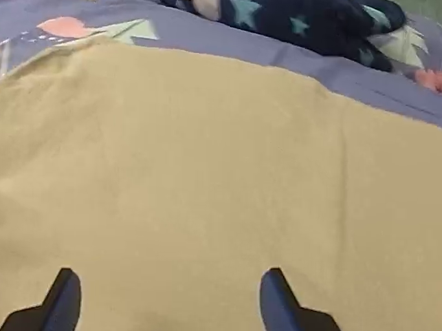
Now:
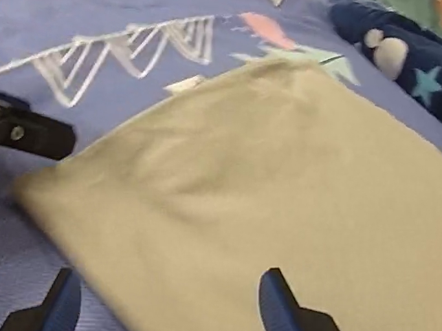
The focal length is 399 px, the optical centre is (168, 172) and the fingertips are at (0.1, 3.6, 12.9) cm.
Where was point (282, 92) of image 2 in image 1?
[49, 77]
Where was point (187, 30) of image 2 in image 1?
out of view
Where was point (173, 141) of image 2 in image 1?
out of view
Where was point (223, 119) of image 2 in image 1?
out of view
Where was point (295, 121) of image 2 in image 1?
[58, 97]
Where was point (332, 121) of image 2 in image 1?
[104, 80]
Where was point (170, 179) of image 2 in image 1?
out of view
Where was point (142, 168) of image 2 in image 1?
out of view
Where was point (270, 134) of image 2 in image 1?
[31, 117]
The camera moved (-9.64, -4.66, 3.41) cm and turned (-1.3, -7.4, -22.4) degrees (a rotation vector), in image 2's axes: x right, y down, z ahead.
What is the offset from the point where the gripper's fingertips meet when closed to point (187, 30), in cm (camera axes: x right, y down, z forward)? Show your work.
Match in image 1: out of view, so can't triangulate
Depth by eye ≈ 33.4 cm
Right of the camera ≈ 1.6 cm
Down from the camera ≈ -12.5 cm
From the fingertips = (right, down, depth) − fingertips = (1.6, -12.5, 33.4) − (0.1, 3.6, 12.9) = (1.5, -16.1, 20.5) cm
Between the fingers? no
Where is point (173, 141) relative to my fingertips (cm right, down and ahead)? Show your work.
Match in image 1: out of view, so can't triangulate
Depth by eye ≈ 20.2 cm
Right of the camera = (x − centre x) × depth / focal length = (173 − 168) × 20.2 / 399 = 0.3 cm
Down from the camera = (y − centre y) × depth / focal length = (141 − 172) × 20.2 / 399 = -1.6 cm
From the fingertips = (right, down, depth) − fingertips = (0.3, -1.6, 20.2) − (0.1, 3.6, 12.9) = (0.2, -5.2, 7.3) cm
Between the fingers? no
